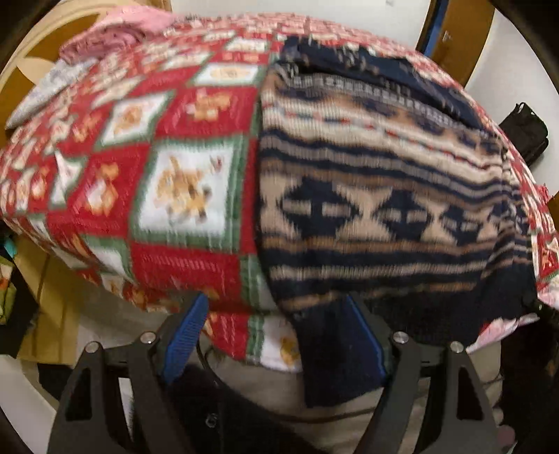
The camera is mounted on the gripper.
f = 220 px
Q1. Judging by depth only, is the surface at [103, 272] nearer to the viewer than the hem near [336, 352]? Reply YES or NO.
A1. NO.

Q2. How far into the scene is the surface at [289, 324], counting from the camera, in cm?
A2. 14.4

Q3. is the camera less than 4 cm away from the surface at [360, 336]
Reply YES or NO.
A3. NO.

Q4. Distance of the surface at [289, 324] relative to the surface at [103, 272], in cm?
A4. 37.5

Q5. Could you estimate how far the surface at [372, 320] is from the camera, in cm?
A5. 8.3

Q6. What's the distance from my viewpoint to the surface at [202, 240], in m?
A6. 0.140

